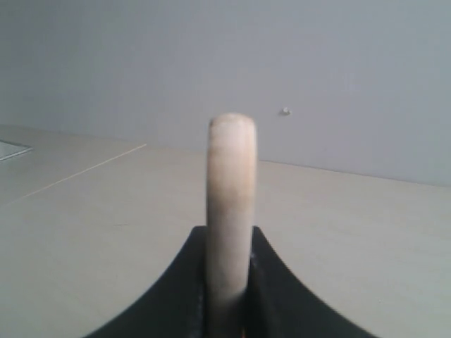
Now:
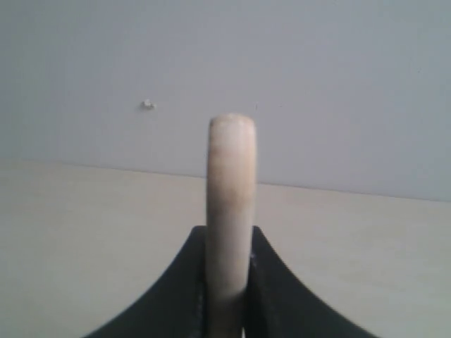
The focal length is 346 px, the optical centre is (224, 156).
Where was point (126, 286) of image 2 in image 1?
[269, 222]
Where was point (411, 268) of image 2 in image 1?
out of view
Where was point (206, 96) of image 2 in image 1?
[333, 108]
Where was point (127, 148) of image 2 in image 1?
[267, 145]
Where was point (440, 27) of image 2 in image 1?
out of view
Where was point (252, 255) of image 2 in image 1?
on the gripper
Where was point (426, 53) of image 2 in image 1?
out of view
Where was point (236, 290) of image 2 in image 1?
moved
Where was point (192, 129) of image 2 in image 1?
[318, 132]
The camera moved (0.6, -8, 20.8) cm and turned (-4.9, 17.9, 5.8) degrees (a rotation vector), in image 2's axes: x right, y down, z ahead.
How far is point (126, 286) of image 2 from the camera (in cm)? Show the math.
Same point in image 1: (269, 222)
Lens distortion: small
With the camera's turn undone = (269, 222) rotated by (4.9, -17.9, -5.8) degrees = (165, 193)
Disparity in y = 193 − 286 = -93 px
Pixels from centre = 193 − 156 = 37 px
Depth = (focal length × move down − pixels from centre × move ahead) ÷ disparity = (346 × (-8) − 37 × 20.8) ÷ (-93) = (-2768 − 769.6) ÷ (-93) = -3537.6 ÷ (-93) = 38.0 cm
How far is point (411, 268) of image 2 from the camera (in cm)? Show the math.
Same point in image 1: out of view, so can't triangulate
Estimated depth ≈ 35.4 cm
